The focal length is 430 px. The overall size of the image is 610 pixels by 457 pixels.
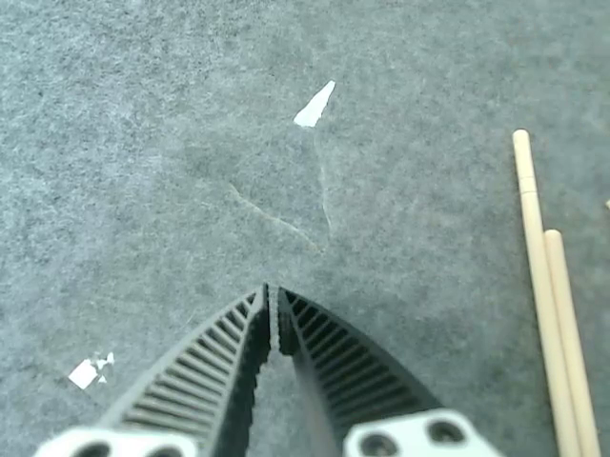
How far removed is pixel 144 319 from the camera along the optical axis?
155 mm

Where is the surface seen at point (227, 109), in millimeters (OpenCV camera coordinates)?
(-32, -50, 179)

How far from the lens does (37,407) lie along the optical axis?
0.147 meters

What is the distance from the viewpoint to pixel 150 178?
171mm

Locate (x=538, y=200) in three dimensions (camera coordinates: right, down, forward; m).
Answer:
(0.088, -0.011, 0.163)

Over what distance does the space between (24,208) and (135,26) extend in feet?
0.302

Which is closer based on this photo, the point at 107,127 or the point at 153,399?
the point at 153,399

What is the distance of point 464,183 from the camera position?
166 mm

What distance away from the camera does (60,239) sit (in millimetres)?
165

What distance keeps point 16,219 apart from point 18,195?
0.033 ft

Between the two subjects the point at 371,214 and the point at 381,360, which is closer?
the point at 381,360

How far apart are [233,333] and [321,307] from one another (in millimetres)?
27

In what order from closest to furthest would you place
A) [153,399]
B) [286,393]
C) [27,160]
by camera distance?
[153,399]
[286,393]
[27,160]

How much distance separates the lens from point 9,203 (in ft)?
0.559

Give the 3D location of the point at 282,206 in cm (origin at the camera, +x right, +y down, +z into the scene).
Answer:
(-0.9, -0.9, 16.6)

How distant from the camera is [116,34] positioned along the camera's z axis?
192mm

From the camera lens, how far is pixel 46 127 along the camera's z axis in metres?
0.180

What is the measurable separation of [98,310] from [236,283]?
0.050 metres

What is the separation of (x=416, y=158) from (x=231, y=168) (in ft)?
0.242

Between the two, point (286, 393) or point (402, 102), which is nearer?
point (286, 393)

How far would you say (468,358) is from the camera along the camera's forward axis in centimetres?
14.8

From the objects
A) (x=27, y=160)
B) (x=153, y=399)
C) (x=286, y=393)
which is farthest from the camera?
(x=27, y=160)

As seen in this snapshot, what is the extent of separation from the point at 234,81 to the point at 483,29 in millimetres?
109
